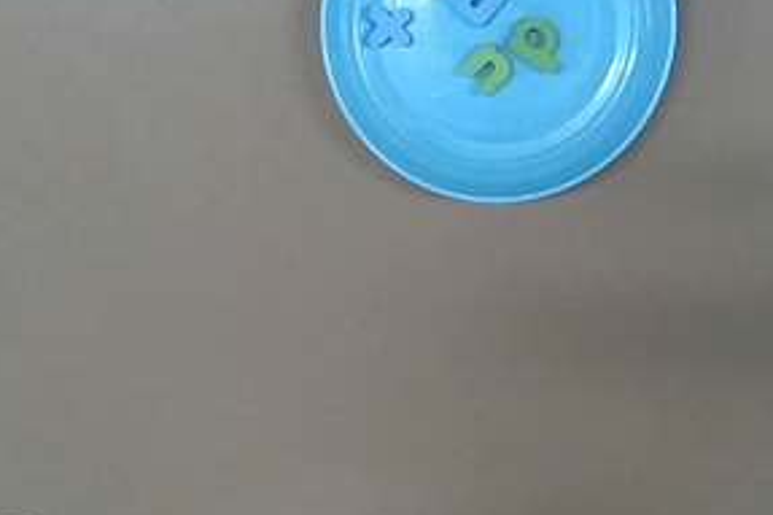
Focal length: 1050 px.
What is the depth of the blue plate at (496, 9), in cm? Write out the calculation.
Actual span ≈ 19.8 cm
Opposite edges: (321, 22), (674, 22)
Span in the image = 674 − 321 = 353 px
Distance = focal length × actual span ÷ span in the image = 1050 × 19.8 ÷ 353 = 58.9 cm
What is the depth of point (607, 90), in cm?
60.1
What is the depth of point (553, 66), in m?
0.605
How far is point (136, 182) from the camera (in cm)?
63.2
